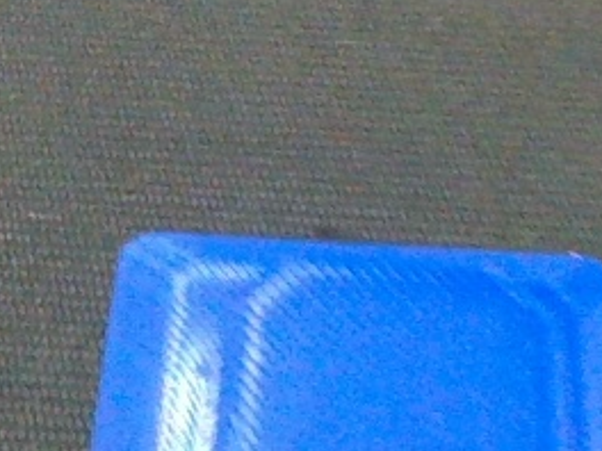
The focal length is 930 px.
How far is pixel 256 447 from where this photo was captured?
6.7 centimetres

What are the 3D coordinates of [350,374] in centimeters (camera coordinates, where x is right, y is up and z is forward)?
(0.4, -1.2, 7.2)

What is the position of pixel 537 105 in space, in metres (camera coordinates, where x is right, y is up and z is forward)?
(0.046, 0.023, 0.189)

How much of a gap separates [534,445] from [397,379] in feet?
0.038

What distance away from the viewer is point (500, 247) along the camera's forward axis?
0.173m

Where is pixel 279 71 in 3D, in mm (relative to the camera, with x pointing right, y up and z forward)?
(-4, 30, 190)

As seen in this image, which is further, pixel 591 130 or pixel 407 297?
pixel 591 130

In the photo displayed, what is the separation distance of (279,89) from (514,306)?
11.6 centimetres

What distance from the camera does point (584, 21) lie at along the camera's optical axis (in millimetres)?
202

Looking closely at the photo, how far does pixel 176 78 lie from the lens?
0.188 metres

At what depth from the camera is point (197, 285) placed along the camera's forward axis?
80 millimetres

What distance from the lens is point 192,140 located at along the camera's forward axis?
7.06 inches

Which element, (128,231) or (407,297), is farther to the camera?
(128,231)

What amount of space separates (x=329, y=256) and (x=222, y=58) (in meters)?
0.118

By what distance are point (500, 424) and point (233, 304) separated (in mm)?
24

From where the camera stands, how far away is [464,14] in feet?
0.660

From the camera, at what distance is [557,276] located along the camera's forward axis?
0.081 meters

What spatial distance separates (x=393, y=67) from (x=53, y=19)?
0.070 meters

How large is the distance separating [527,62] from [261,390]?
141 mm

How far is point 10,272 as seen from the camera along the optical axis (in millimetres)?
162

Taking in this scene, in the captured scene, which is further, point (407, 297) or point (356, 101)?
point (356, 101)
